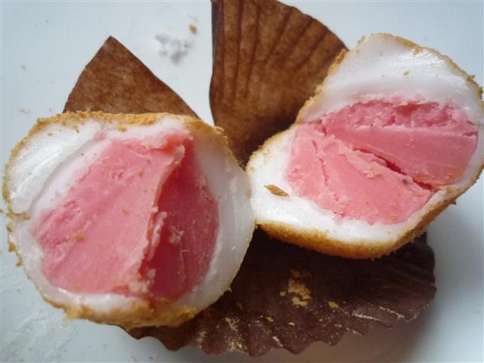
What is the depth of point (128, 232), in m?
0.070
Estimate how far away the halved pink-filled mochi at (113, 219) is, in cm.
9.0
